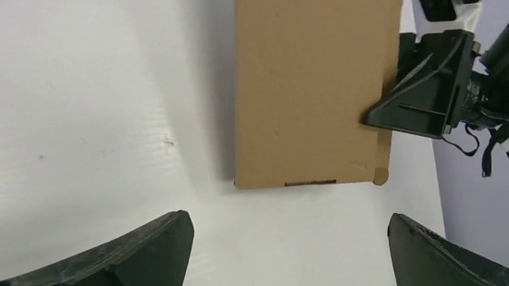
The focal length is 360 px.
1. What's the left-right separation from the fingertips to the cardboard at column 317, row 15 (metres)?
right: 0.018
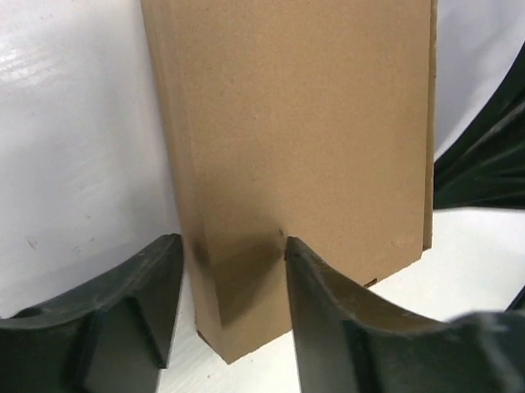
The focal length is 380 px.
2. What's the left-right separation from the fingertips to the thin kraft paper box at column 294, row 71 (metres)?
right: 0.024
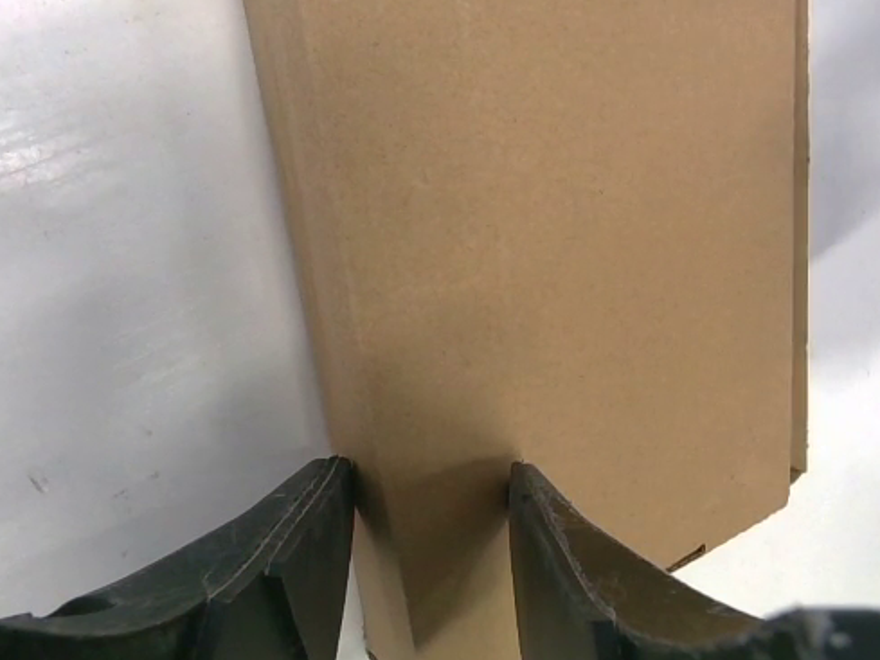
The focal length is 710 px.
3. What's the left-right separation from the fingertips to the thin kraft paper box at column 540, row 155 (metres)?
right: 0.023
